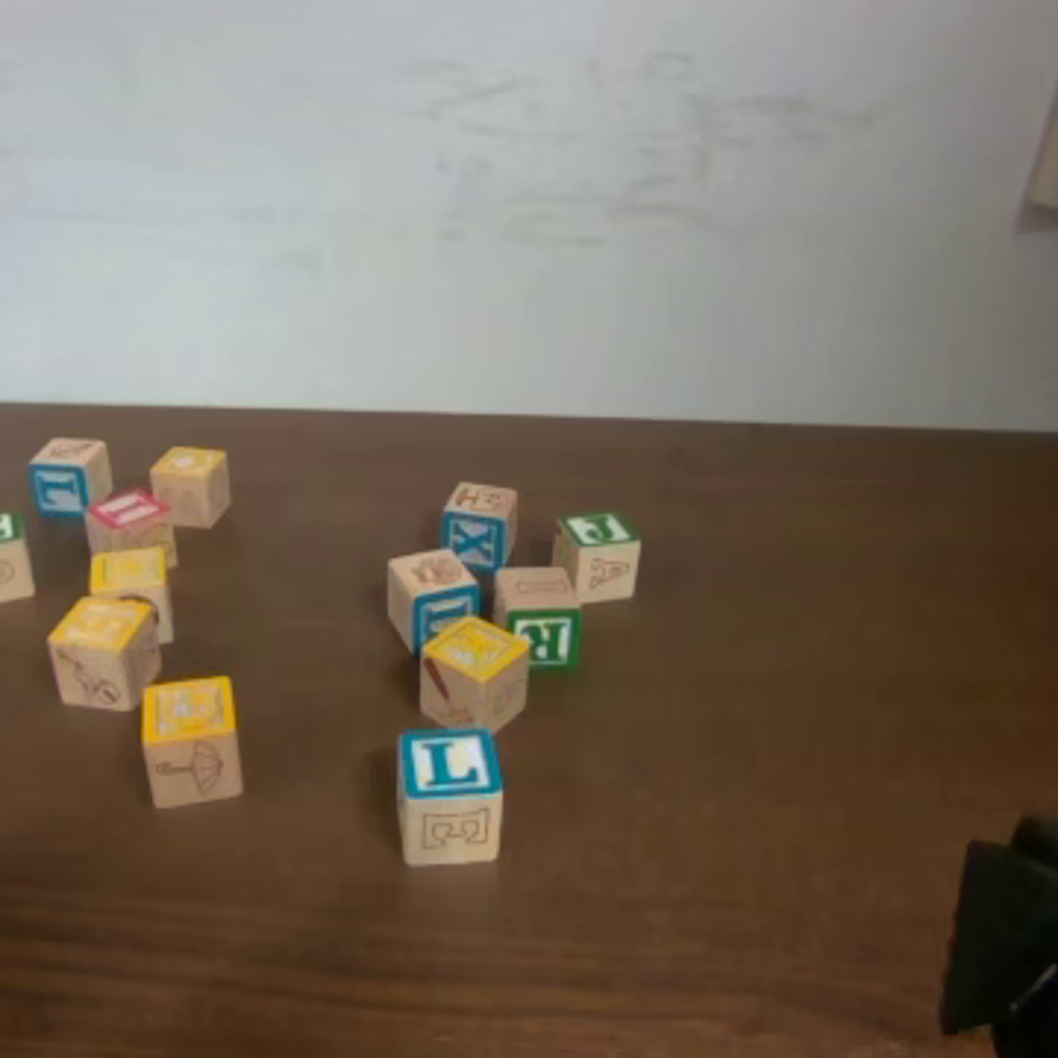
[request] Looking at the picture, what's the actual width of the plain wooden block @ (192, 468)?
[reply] Approx. 40 millimetres
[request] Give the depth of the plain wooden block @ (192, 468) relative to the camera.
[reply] Approx. 499 millimetres
